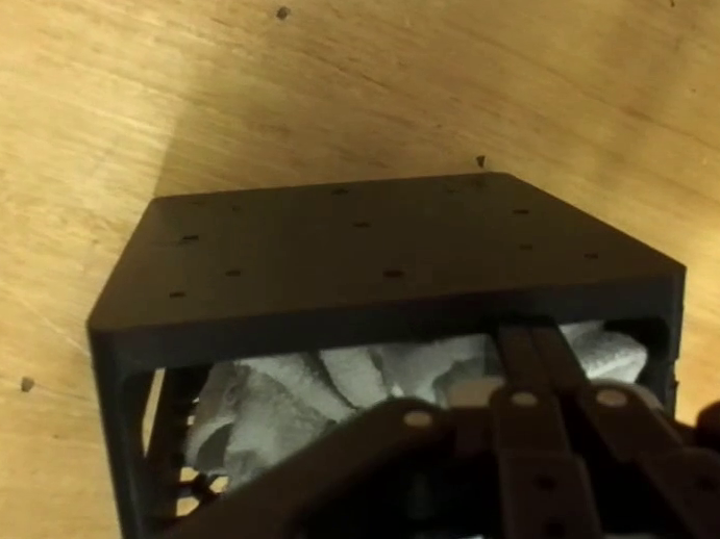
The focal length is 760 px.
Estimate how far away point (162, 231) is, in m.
0.229
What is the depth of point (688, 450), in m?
0.105
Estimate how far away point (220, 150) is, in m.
0.280
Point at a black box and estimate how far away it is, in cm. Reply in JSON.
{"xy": [382, 247], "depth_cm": 20.3}
